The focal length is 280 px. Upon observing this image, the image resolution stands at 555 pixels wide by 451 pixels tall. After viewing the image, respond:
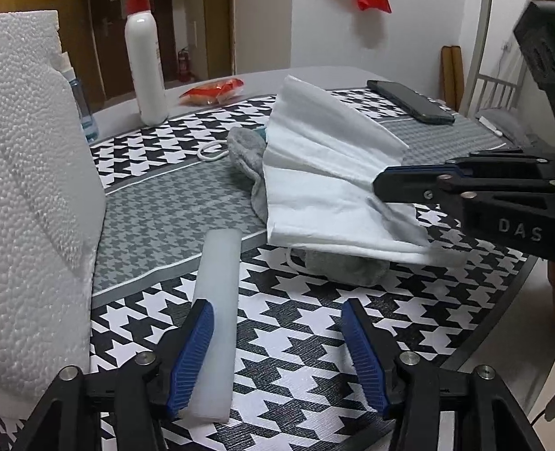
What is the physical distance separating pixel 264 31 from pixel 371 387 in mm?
1699

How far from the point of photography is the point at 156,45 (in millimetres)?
244

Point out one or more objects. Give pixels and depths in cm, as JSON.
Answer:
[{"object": "white translucent bar", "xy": [216, 324], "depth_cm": 11.9}, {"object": "folded white cloth", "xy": [319, 176], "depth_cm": 16.5}]

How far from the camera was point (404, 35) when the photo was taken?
133.9cm

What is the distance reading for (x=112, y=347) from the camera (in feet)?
0.377

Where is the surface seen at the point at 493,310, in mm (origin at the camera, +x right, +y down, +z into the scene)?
(136, 53, 129)

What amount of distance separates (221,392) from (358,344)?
0.193ft

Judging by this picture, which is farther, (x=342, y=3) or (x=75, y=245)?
(x=342, y=3)

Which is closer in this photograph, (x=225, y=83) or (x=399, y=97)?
(x=225, y=83)

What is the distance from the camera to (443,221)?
0.185 meters

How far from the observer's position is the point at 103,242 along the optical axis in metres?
0.166

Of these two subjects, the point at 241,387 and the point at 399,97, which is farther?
the point at 399,97

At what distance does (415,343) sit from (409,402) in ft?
0.248

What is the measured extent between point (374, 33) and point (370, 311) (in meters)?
1.705

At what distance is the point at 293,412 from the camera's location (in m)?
0.099

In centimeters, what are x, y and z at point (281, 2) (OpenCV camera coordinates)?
(2.3, -112.3, 106.1)

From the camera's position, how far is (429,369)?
6.6cm

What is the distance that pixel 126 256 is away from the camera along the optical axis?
0.522 ft
